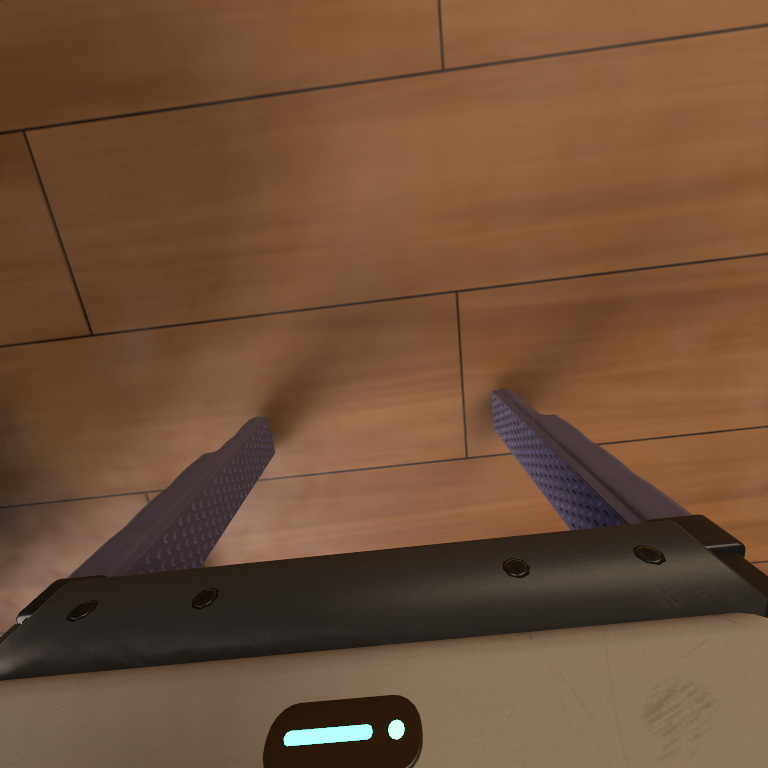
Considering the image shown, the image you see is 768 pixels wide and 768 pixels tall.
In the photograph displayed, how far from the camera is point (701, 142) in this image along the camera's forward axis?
0.569 feet

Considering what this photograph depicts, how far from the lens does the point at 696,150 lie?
17.4cm

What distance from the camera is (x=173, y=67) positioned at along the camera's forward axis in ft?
0.543

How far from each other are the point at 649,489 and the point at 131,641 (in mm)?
124

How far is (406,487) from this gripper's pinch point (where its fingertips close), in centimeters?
4.9

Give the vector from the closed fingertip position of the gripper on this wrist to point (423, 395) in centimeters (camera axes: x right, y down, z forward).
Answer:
(2.5, -1.6, 0.1)

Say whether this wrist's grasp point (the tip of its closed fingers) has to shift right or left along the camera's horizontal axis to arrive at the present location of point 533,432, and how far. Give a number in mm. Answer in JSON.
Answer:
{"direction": "right", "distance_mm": 63}

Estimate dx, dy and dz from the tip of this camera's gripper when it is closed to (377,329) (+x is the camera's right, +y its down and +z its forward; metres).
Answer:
(-0.002, -0.053, -0.009)

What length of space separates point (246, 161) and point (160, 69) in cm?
5.2

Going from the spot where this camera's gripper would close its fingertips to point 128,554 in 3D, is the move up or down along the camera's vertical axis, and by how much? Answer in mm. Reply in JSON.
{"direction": "down", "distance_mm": 25}

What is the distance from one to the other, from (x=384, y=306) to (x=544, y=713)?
0.569 ft

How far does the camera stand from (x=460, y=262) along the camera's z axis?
18.8 centimetres

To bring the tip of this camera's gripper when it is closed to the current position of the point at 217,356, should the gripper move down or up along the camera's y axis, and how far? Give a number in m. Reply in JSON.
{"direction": "up", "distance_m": 0.038}

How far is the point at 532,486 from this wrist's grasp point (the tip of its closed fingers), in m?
0.106

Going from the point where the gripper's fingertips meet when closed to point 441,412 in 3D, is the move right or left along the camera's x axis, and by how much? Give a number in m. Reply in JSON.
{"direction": "right", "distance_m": 0.036}

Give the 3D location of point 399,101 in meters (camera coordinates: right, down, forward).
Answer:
(0.007, -0.134, 0.169)

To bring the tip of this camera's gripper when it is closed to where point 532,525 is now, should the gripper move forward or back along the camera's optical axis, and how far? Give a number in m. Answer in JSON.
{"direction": "forward", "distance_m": 0.025}

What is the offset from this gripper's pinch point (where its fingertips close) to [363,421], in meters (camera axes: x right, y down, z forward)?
(-0.010, 0.000, 0.006)

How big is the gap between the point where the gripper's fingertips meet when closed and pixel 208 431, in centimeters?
10.4

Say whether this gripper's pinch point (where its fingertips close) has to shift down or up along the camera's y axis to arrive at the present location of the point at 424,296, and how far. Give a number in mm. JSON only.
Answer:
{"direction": "up", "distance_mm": 70}
